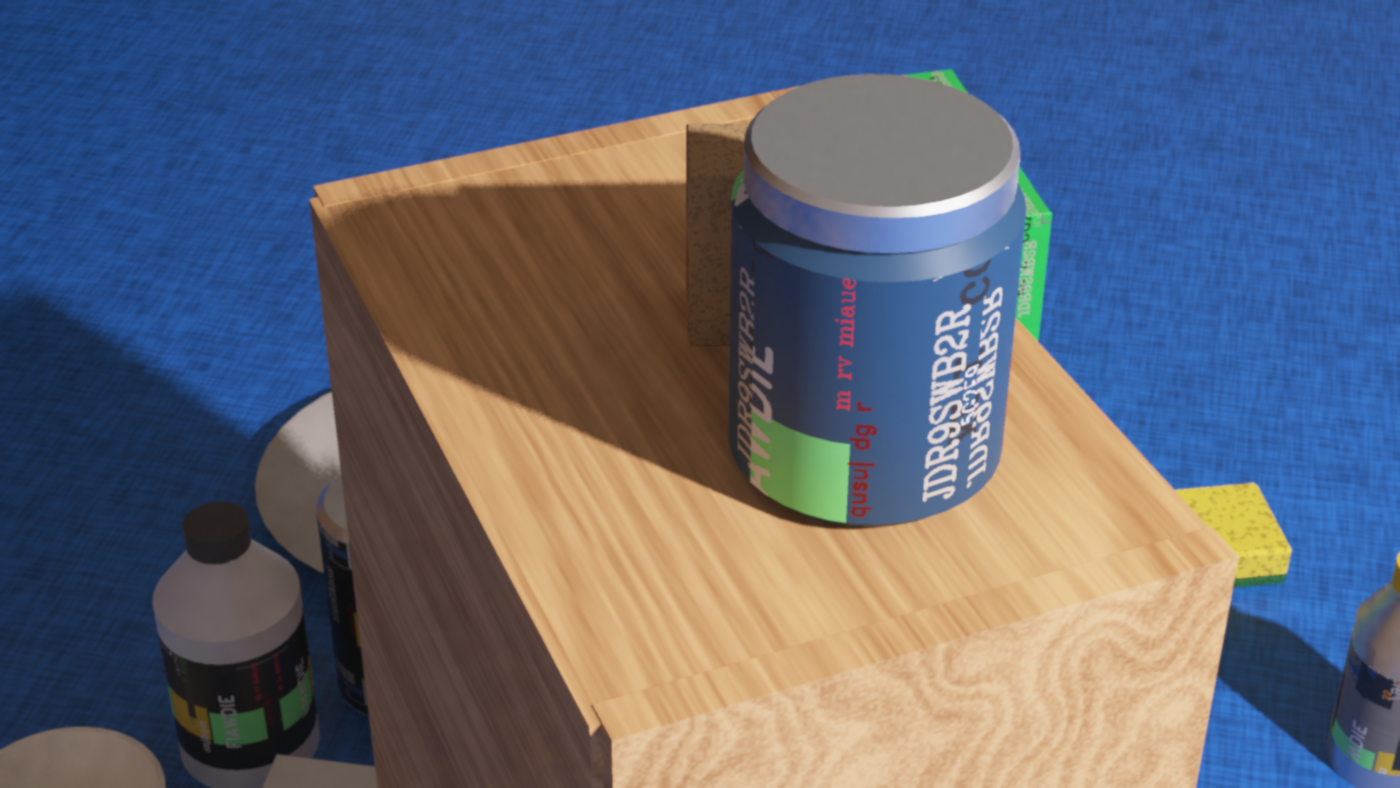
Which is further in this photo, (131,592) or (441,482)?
(131,592)

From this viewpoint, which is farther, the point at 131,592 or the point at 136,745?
the point at 131,592

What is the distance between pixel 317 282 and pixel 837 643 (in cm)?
91.2

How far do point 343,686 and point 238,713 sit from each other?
3.16 inches

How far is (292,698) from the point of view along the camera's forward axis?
1112 mm

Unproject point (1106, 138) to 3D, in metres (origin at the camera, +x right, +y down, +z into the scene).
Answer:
(0.287, -0.180, 1.633)

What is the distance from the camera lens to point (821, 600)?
644 millimetres

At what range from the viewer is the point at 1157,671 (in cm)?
67.4

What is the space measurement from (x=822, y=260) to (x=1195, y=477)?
0.759m

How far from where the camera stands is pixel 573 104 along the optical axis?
1670 mm

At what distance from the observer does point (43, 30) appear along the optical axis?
176.0cm

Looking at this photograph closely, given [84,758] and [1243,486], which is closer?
[84,758]

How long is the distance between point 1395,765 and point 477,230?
1.871 feet

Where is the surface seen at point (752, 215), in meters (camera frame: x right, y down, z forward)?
(0.014, -0.049, 0.632)

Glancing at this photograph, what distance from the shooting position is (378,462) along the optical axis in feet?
2.640

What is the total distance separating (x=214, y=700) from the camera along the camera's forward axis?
3.582 feet

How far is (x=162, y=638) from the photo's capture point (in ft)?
3.570
